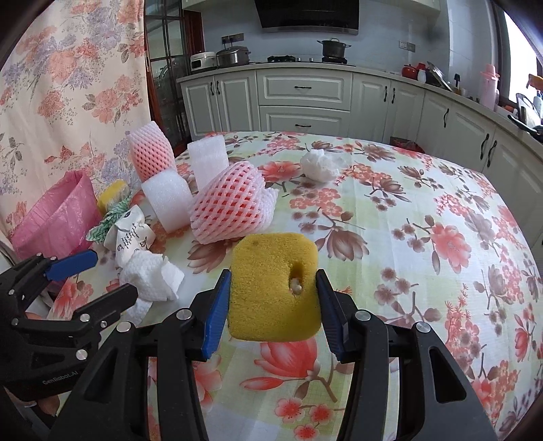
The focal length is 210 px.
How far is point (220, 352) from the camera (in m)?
0.15
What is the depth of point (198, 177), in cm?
27.0
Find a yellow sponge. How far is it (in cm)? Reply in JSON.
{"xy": [268, 308], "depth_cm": 10.4}
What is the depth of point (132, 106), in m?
0.51
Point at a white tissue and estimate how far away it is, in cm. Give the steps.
Position in the image: (321, 167)
Opposite edges: (302, 156), (337, 176)
Size in the image = sqrt((337 - 302)^2 + (176 - 156)^2) = 40 px
Physical size: about 5.9 cm
Depth = focal length * physical size / size in the image = 210 * 5.9 / 40 = 31.0 cm
